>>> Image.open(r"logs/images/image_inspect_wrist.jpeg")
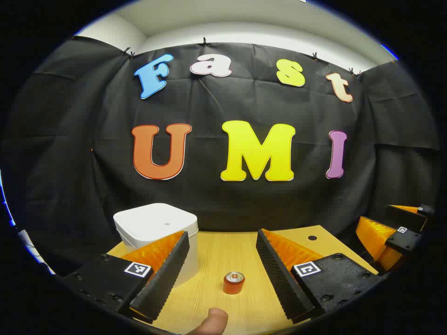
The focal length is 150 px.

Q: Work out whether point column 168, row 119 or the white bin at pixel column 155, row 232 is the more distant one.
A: Point column 168, row 119.
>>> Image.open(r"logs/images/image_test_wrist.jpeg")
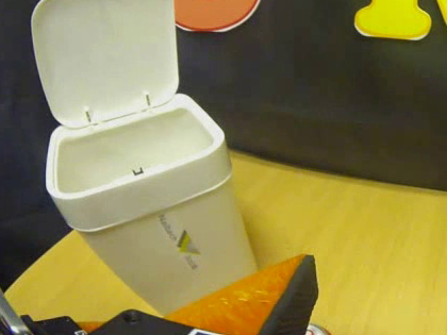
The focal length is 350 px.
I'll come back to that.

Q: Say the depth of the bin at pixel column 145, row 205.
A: Around 340 mm.
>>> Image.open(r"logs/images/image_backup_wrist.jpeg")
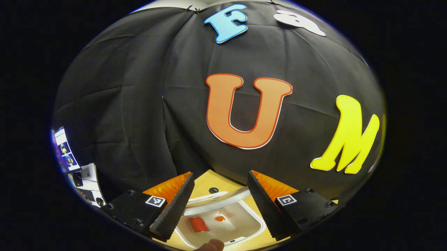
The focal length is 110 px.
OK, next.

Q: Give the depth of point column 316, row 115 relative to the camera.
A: Around 243 mm.
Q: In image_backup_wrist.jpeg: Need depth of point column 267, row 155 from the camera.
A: Around 356 mm.
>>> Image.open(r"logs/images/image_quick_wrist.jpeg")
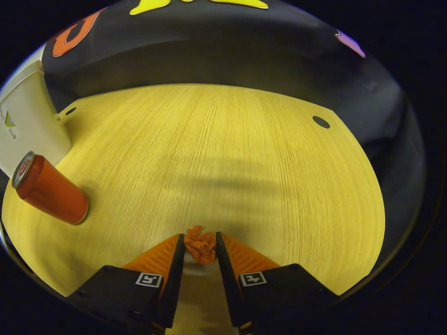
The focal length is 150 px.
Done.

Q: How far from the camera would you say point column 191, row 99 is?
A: Around 321 mm.
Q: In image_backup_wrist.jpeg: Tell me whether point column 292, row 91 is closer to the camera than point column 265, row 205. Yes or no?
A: No.
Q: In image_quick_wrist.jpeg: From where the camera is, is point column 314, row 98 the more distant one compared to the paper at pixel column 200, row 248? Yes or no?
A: Yes.
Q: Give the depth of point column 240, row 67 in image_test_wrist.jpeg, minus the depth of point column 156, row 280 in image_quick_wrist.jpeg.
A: 591 mm.
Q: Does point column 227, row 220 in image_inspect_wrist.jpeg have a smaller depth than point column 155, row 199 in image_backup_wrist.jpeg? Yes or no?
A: No.
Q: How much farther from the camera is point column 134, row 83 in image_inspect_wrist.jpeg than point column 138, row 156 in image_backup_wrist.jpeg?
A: 111 mm.
